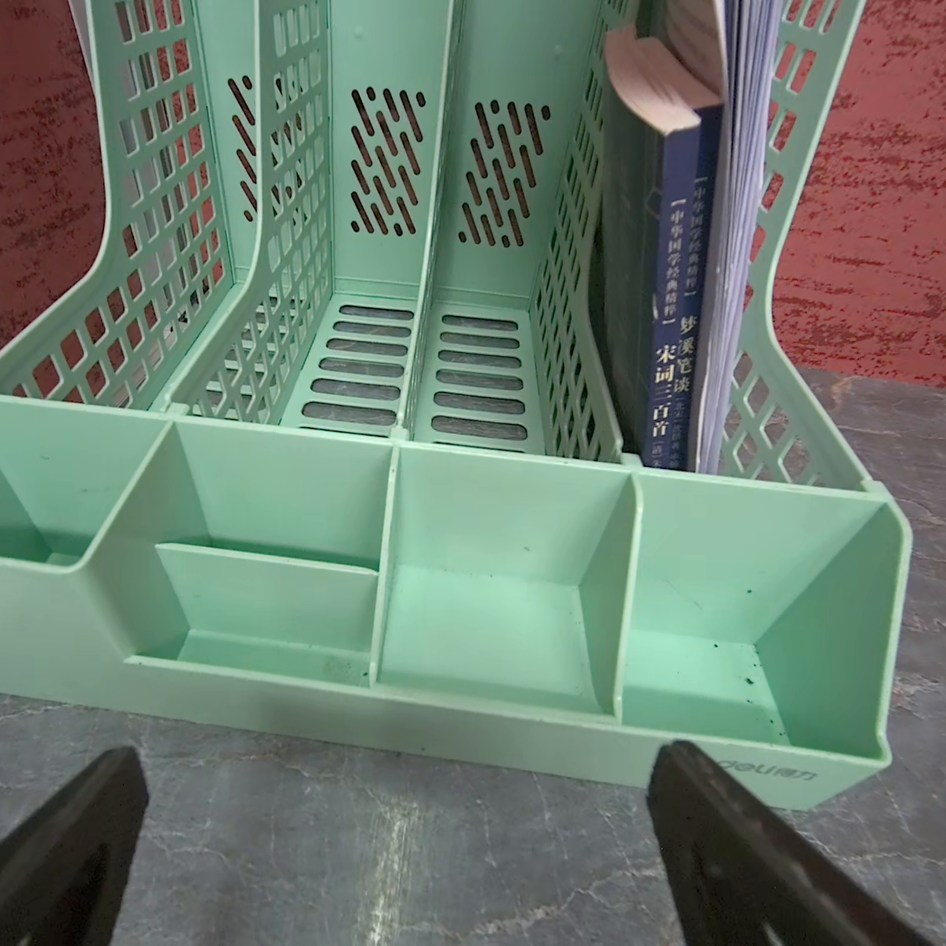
The three-part move needed to put the fingertips on the green organizer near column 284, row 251 is 6 centimeters to the left, 6 centimeters up and 26 centimeters forward.
